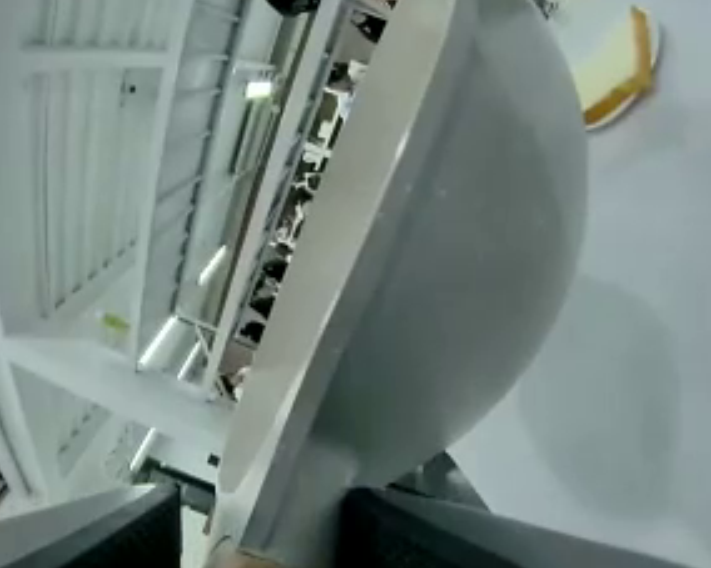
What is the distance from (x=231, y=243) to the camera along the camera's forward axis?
624.8 cm

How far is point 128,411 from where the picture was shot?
173.1 centimetres

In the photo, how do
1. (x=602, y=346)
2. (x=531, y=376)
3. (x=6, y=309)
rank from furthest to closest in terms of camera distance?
(x=6, y=309) > (x=531, y=376) > (x=602, y=346)

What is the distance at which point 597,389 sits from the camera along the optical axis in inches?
11.29

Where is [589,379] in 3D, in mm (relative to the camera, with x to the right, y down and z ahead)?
(196, 75, 298)

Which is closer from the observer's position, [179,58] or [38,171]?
[179,58]

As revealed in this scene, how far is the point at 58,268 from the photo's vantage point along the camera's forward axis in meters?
2.28

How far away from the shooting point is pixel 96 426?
149.00 inches

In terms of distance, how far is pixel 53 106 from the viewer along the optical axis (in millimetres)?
1652

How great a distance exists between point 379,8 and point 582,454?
1.62m

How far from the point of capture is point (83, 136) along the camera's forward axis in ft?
6.75

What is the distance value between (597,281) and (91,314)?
3.54 metres

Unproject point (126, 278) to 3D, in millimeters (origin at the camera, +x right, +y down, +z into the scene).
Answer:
(-2272, -70, 3325)

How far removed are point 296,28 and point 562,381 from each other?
620.1cm

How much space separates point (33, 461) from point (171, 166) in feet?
9.50

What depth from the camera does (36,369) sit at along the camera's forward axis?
163.3cm

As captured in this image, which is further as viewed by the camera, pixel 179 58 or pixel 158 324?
pixel 158 324

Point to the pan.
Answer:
[449, 181]
